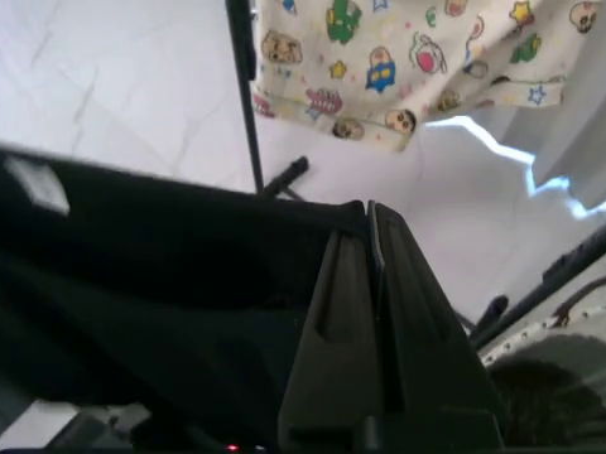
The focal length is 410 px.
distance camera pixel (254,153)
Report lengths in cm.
105.8
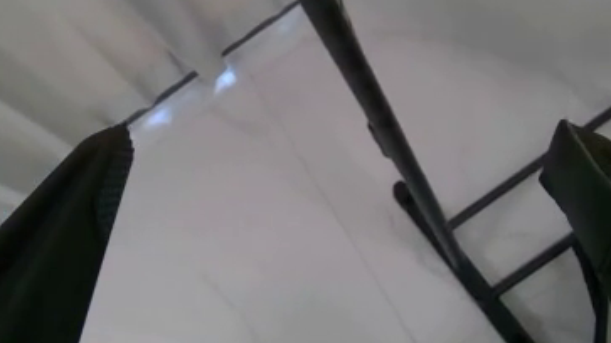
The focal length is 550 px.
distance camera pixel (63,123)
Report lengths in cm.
124.1
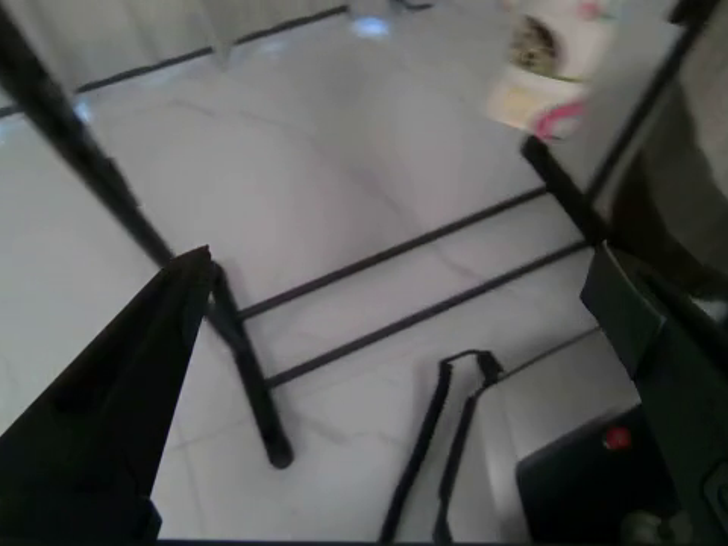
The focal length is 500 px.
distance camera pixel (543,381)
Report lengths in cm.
60.7
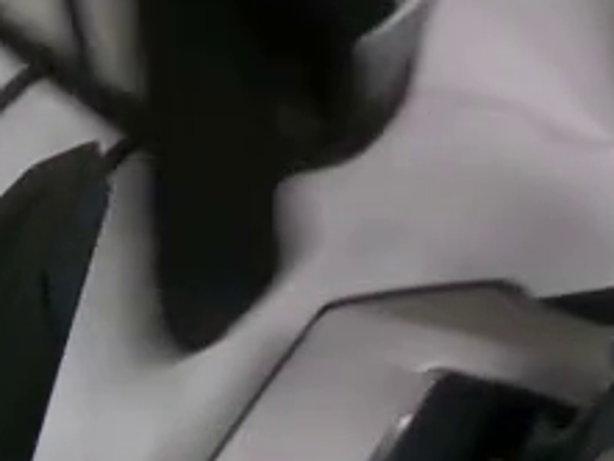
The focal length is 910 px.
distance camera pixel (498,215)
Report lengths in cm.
100.1
